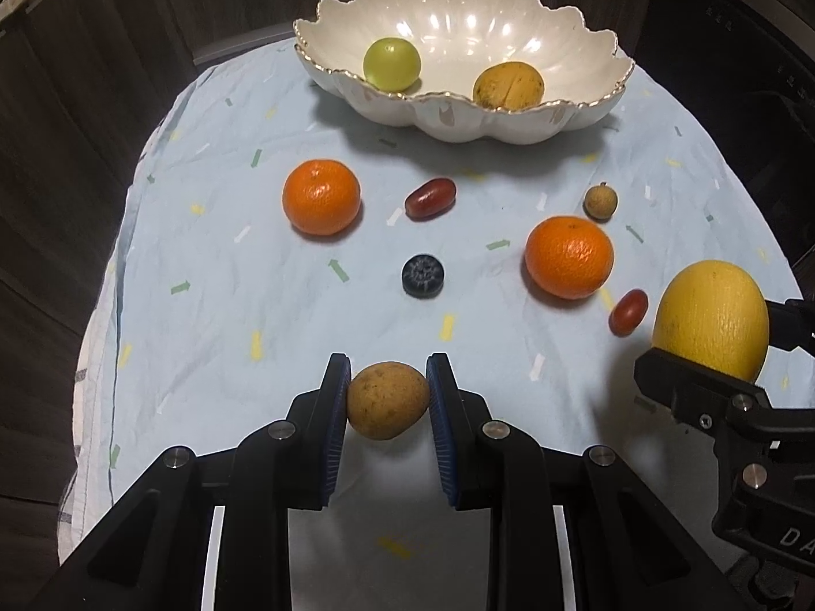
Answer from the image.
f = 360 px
Input: Quick one: is the blueberry under 0.05 meters wide?
Output: yep
Input: Camera distance of the blueberry?
Output: 0.176 meters or so.
Input: The green fruit seen at (390, 62) and the white glossy scalloped ceramic bowl: which one is nearer to the camera?
Output: The green fruit, I think.
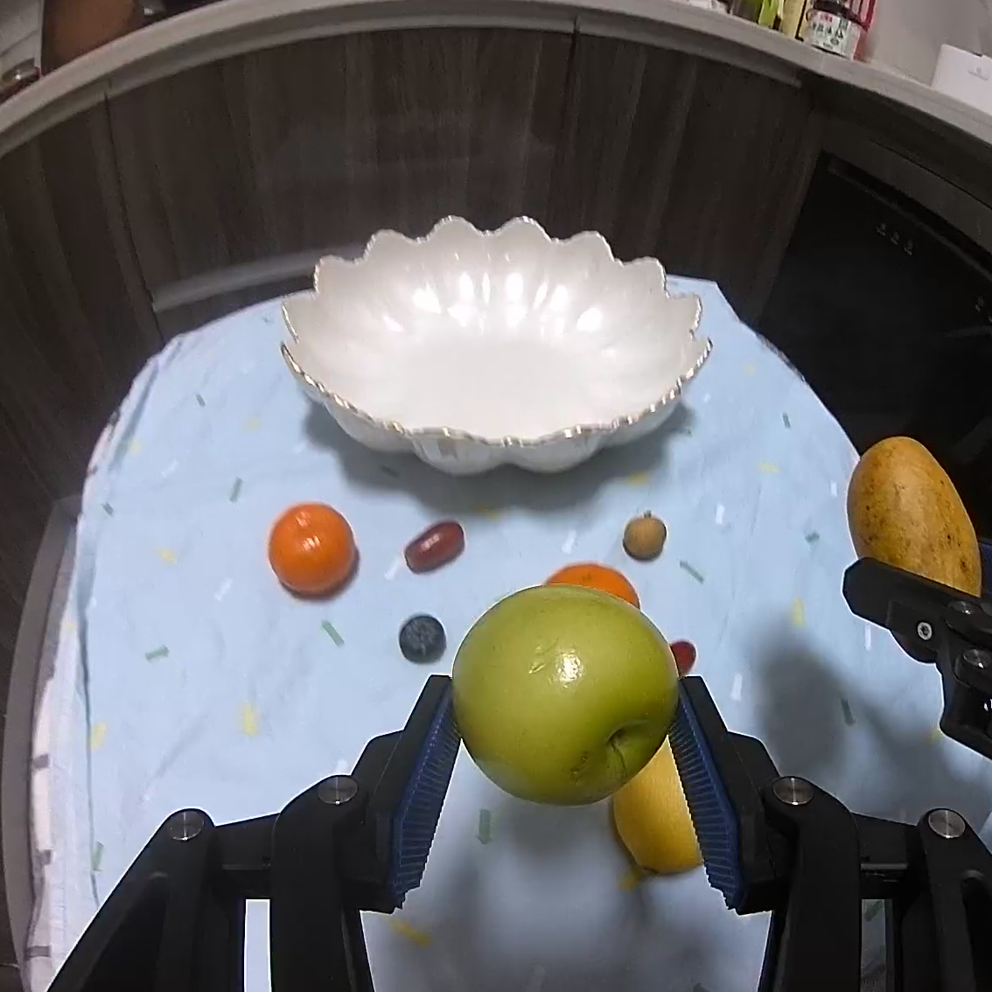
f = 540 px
Input: Quick one: is the green apple under 0.08 meters wide?
Output: yep
Input: Camera distance of the white scalloped bowl?
Output: 0.384 meters or so.
Input: The green apple and the lemon seen at (650, 805): which one is nearer to the camera?
Output: The green apple, I think.
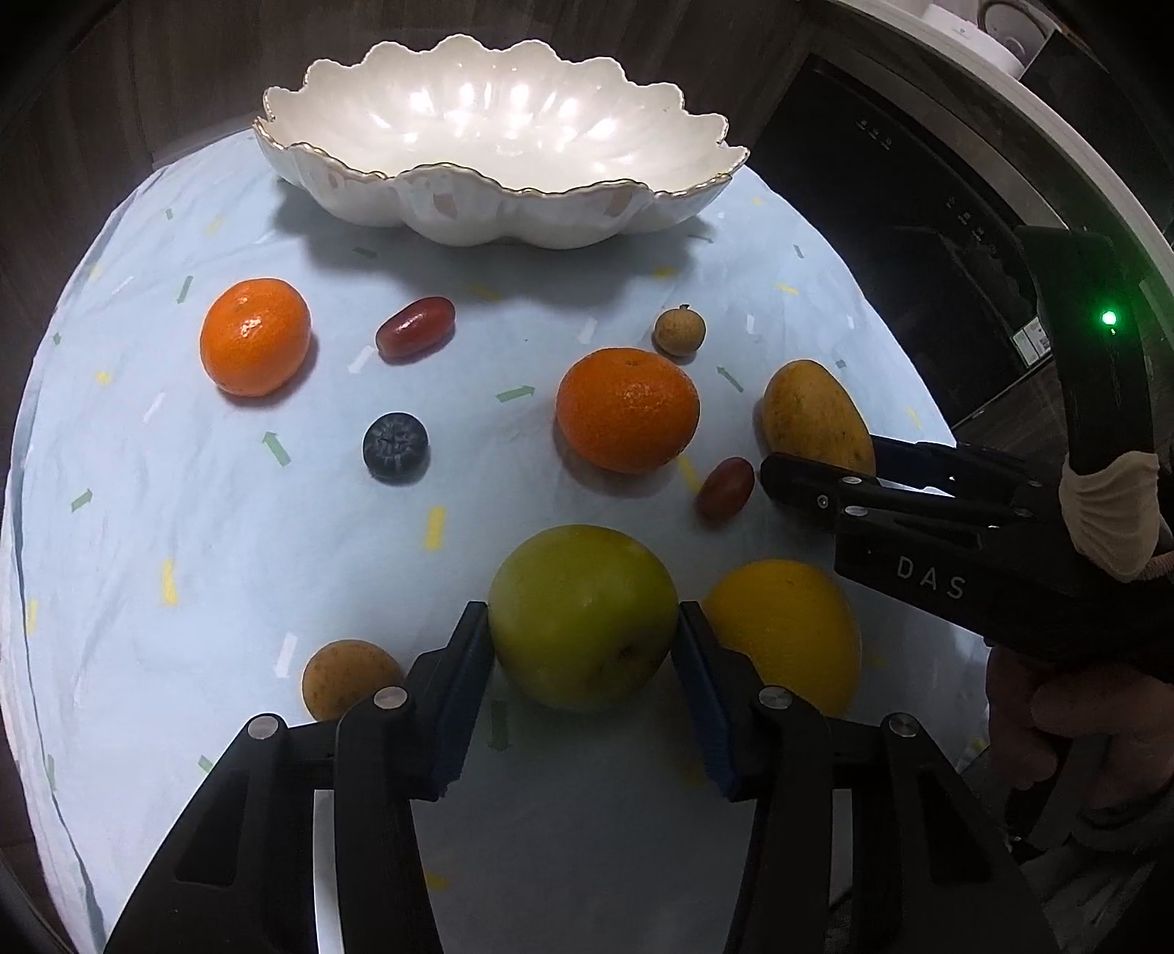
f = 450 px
Input: Camera distance of the white scalloped bowl?
Output: 0.227 meters or so.
Input: The green apple and the blueberry: which one is nearer to the camera?
Output: The green apple, I think.
